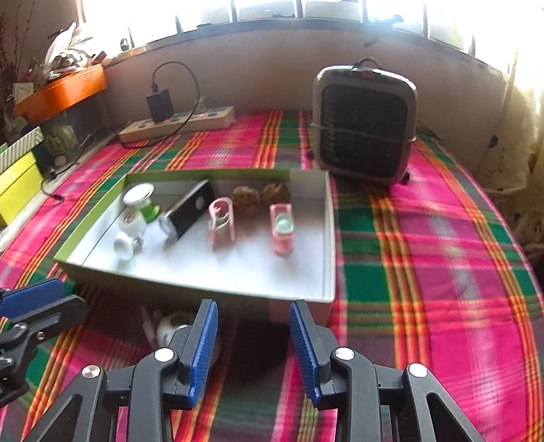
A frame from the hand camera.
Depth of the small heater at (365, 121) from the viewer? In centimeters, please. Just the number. 24
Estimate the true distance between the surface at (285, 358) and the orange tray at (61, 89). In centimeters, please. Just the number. 63
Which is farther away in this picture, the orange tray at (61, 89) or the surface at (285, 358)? orange tray at (61, 89)
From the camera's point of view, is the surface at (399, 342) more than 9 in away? nope
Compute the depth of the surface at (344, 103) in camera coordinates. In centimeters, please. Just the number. 24
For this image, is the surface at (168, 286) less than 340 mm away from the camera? yep
